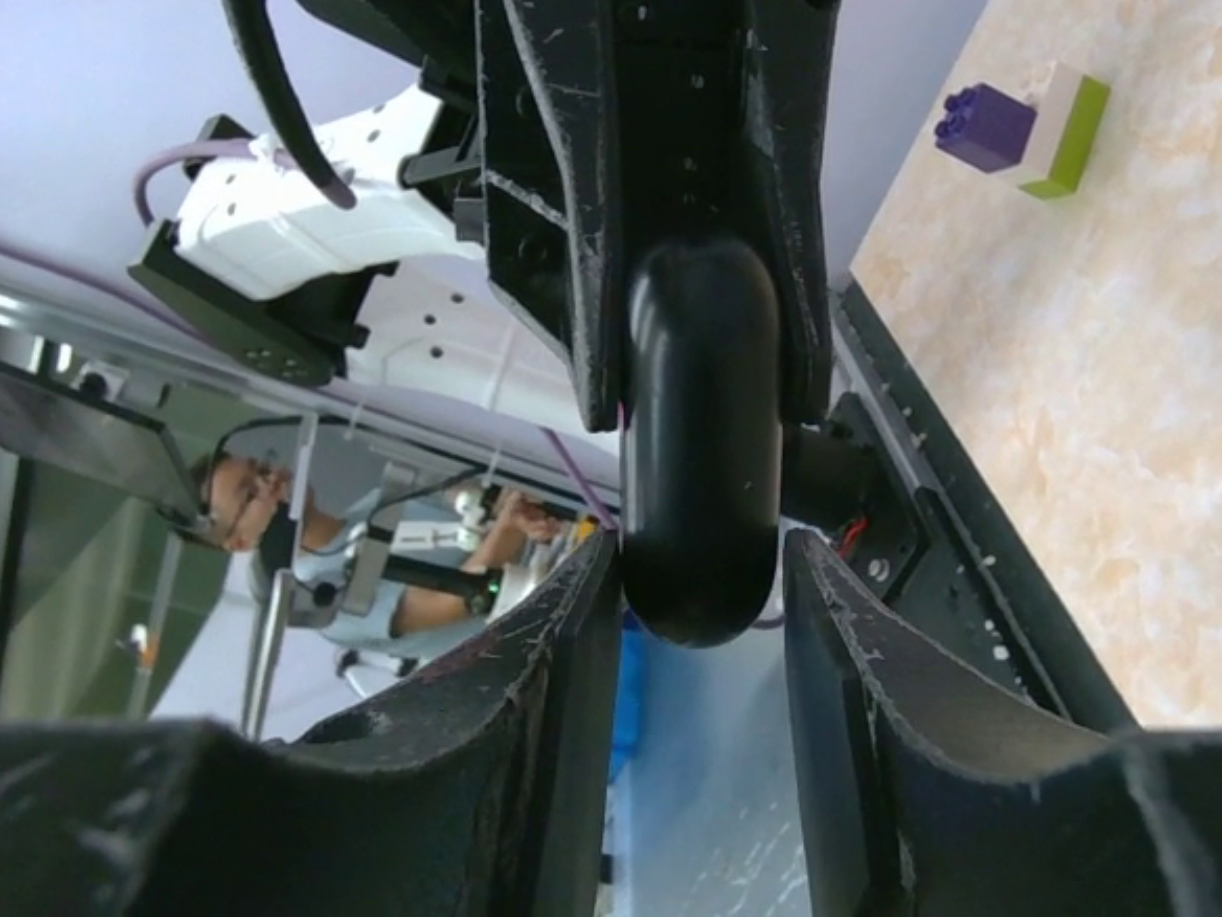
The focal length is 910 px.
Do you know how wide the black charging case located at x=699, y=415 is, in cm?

2.3 cm

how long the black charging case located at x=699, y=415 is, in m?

0.059 m

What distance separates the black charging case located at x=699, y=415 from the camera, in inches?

5.0 in

